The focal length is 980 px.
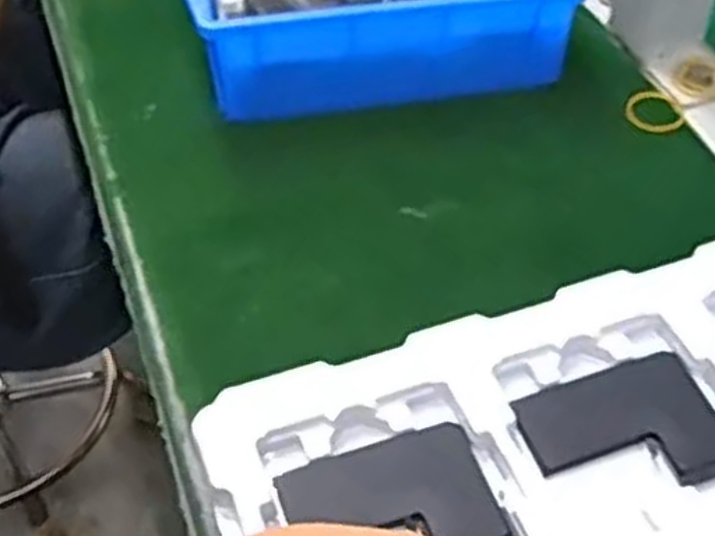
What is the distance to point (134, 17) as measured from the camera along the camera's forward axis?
0.605 metres

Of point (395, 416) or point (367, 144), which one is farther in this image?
point (367, 144)

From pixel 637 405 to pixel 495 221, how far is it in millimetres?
122

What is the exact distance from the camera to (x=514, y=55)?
0.526m

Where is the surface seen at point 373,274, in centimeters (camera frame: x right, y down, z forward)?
(0.8, 0.3, 46.2)

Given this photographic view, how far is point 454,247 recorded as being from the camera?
0.467 metres

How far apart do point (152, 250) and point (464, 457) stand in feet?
0.599

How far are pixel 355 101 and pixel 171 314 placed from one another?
16.6 centimetres

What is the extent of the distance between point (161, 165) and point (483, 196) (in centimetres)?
16.6

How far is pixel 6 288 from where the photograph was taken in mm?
821

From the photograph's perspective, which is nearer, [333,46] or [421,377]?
[421,377]

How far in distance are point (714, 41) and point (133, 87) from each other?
0.354 m

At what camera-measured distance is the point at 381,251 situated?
1.541ft

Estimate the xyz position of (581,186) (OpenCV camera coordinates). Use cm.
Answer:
(11.1, -4.0, 48.6)

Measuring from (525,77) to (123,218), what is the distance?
0.226m

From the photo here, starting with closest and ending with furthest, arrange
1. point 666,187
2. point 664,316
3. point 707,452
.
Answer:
point 707,452 < point 664,316 < point 666,187

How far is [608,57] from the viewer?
566 mm

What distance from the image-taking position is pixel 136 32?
0.596 metres

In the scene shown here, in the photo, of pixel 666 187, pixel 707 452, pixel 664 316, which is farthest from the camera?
pixel 666 187

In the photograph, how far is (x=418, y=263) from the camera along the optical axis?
1.522 feet

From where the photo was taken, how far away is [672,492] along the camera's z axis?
0.368 m

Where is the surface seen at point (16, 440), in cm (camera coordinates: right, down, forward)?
(-41.2, 20.9, 119.2)
